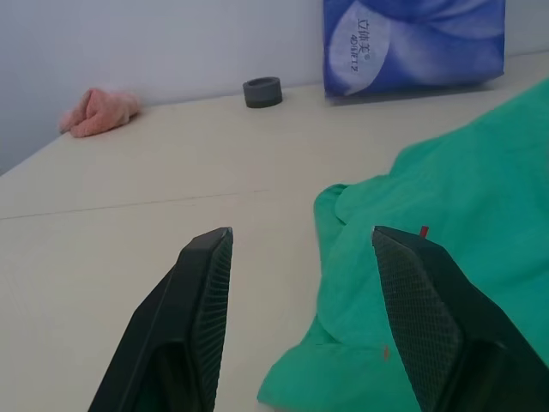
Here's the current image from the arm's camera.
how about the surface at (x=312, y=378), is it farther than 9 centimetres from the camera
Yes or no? Yes.
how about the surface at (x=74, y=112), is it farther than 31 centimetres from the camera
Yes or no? Yes.
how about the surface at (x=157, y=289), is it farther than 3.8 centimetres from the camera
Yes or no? Yes.
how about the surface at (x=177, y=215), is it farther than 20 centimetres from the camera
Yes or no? Yes.
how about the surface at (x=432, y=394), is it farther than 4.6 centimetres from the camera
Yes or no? Yes.
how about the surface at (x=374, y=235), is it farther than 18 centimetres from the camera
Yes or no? No.
